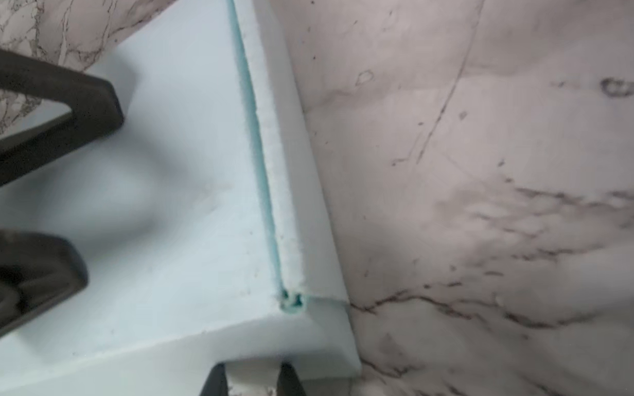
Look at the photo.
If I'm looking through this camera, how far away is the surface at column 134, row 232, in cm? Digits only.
9.2

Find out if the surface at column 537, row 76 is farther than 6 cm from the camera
yes

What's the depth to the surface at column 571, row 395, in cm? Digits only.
8.8

